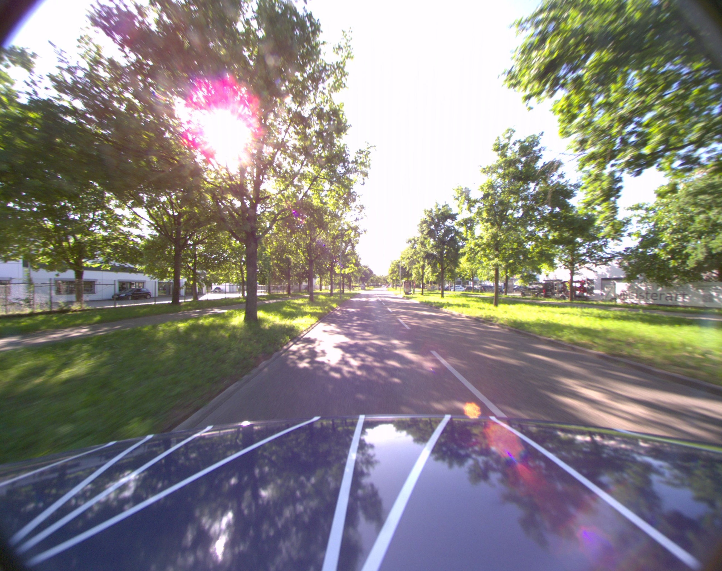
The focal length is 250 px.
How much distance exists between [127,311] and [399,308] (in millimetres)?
15976

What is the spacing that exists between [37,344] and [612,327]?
17.5 meters

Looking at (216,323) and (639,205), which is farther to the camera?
(639,205)

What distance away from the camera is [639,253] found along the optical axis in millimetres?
18641

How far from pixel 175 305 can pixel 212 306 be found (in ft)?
6.61

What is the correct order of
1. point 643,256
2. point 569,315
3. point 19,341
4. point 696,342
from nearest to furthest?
point 696,342 → point 19,341 → point 569,315 → point 643,256

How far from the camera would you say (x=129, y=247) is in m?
15.2

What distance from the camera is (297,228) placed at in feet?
34.4

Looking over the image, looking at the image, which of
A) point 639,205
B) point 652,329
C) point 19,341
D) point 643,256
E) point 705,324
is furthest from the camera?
point 639,205

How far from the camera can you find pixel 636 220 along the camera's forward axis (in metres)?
21.3

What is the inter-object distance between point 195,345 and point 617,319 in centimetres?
1584

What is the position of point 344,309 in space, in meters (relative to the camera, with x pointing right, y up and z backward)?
(-1.22, -1.50, -17.79)

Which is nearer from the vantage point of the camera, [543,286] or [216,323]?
[216,323]

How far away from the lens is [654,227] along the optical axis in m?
17.8

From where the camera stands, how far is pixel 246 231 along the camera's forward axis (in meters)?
8.73

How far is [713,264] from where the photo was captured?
51.7 ft

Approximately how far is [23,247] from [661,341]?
27752 mm

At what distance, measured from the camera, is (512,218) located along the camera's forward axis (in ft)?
45.5

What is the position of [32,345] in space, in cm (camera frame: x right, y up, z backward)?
(-867, -150, -667)

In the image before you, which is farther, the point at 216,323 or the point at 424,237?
the point at 424,237

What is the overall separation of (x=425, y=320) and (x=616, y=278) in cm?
2870

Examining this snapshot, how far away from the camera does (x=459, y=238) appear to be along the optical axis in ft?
84.7

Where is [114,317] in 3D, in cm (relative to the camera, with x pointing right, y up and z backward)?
(-1132, -132, -1158)
